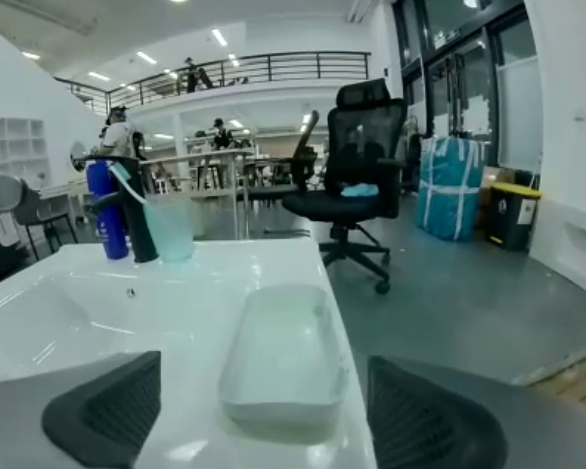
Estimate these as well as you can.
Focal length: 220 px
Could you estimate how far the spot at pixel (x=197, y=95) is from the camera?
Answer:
roughly 4.35 m
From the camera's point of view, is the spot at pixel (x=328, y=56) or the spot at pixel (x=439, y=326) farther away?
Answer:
the spot at pixel (x=328, y=56)
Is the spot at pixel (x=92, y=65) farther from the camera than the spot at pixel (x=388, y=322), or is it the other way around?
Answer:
the spot at pixel (x=92, y=65)
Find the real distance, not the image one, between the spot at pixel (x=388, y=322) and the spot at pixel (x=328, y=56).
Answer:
roughly 5.78 m
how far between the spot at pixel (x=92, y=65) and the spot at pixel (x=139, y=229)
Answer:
roughly 7.81 m
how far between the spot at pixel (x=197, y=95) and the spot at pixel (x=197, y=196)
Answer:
roughly 4.14 m
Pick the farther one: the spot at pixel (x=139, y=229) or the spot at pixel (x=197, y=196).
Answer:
the spot at pixel (x=197, y=196)
